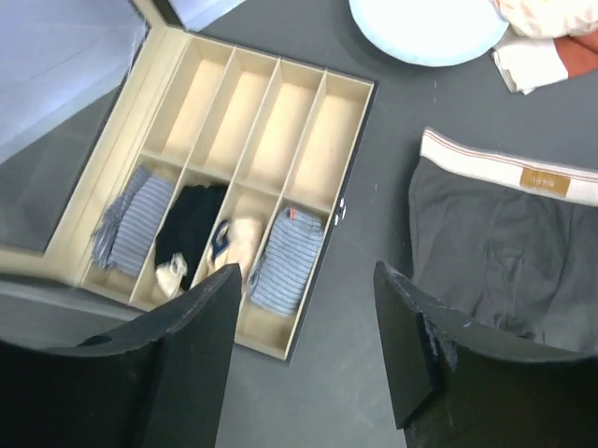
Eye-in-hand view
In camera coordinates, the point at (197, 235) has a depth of 39.5 cm.
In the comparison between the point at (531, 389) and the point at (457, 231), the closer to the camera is the point at (531, 389).
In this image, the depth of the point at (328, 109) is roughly 47.0 cm.
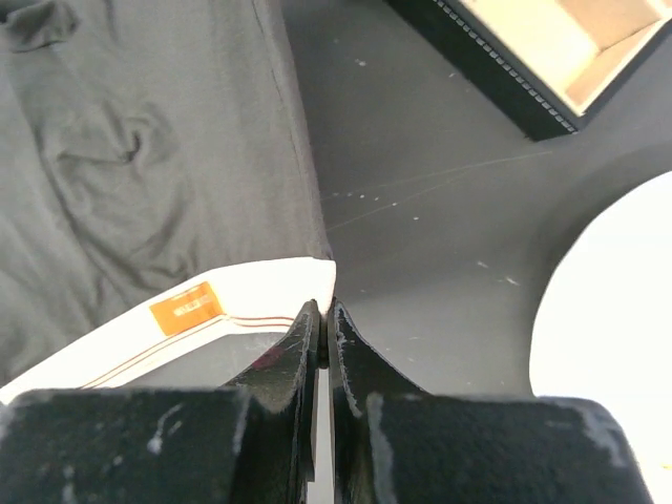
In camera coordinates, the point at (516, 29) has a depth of 23.3 cm.
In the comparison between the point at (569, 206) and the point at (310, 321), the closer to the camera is the point at (310, 321).
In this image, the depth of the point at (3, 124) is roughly 24.2 cm.
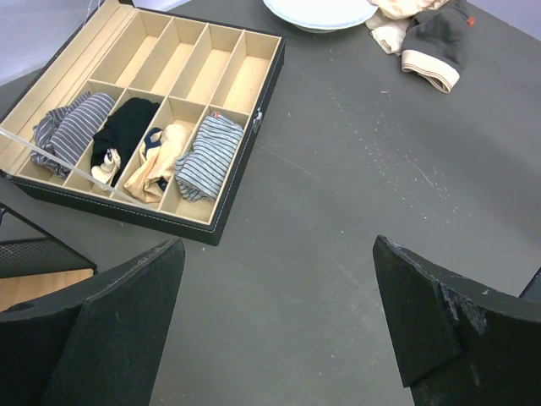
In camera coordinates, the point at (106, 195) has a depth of 39.8 cm.
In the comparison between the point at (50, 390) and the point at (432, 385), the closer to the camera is the point at (50, 390).
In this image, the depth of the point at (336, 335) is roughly 35.3 cm.
